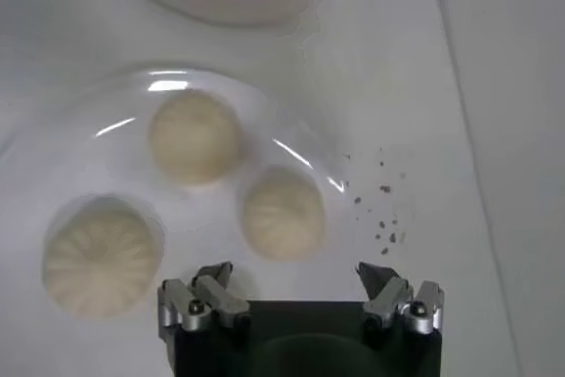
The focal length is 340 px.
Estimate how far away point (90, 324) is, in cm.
26.8
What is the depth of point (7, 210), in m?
0.252
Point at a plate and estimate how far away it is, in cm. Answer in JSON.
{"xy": [9, 174], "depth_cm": 25.3}
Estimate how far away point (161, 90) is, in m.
0.303
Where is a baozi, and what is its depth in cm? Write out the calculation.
Location: (281, 212)
Endpoints: (282, 167), (282, 260)
Apparent size = 260 - 167 = 93 px
Real size: about 9.2 cm
Distance = focal length * real size / apparent size = 340 * 9.2 / 93 = 33.6 cm
